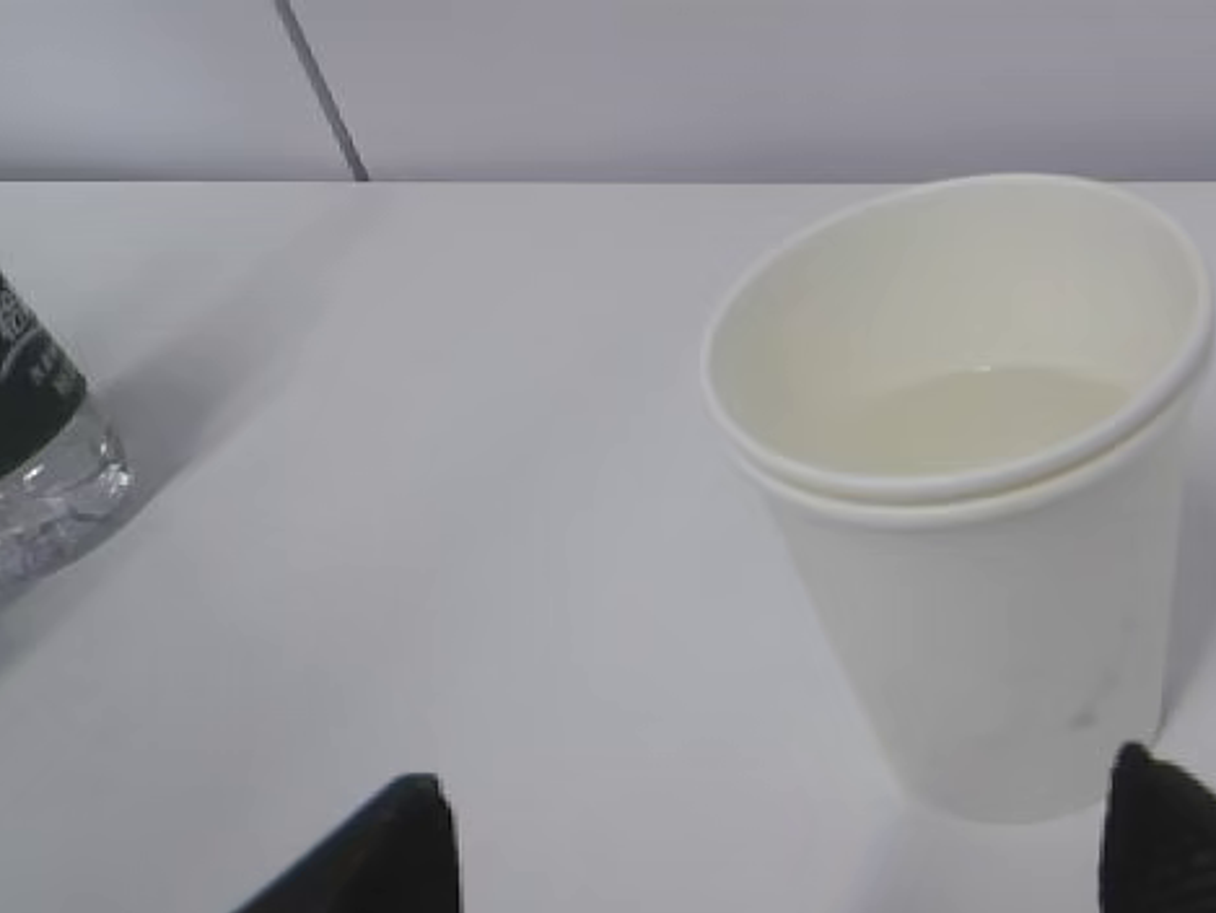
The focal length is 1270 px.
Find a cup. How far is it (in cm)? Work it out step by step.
Position in the image: (952, 377)
Edge pixels: (883, 197), (1156, 724)
Span in the image = sqrt((1156 - 883)^2 + (724 - 197)^2) = 594 px
Actual span ≈ 10.2 cm
Depth = focal length * actual span / span in the image = 1270 * 10.2 / 594 = 21.8 cm
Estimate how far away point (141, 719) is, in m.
0.300
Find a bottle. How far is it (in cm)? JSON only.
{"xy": [42, 478], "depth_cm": 34.1}
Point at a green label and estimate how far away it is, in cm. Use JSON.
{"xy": [19, 387], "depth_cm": 32.8}
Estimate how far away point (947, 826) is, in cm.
22.8
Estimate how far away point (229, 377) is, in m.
0.410
